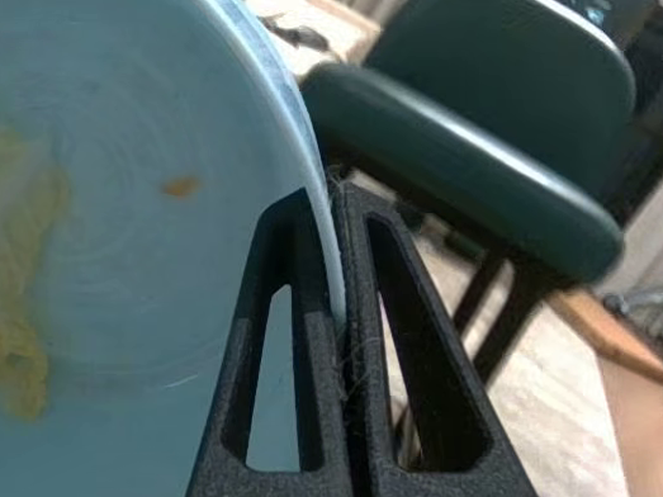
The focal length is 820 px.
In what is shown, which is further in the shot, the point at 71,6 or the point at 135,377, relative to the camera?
the point at 135,377

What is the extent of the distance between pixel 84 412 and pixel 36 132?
6.3cm

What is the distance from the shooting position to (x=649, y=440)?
2622 mm

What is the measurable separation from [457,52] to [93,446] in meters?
1.167

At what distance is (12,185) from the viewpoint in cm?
16.1

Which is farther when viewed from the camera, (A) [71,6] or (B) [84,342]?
(B) [84,342]

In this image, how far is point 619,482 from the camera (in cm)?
217.3

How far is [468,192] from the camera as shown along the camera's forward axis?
92.1 cm

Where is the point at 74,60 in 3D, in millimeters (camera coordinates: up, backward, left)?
(34, -146, 47)

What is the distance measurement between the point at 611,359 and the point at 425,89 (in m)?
2.227

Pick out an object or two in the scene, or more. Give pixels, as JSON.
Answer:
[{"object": "green chair", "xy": [487, 117]}]

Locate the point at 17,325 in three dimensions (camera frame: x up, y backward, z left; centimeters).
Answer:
(-1.7, -17.3, 6.9)

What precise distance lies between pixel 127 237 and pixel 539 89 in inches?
46.32

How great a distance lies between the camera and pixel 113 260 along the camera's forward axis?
0.169 m

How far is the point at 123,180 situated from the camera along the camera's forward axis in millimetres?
160

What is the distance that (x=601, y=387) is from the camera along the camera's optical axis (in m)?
2.816

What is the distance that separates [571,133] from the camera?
4.166 ft

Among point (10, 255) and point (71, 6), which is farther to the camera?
point (10, 255)
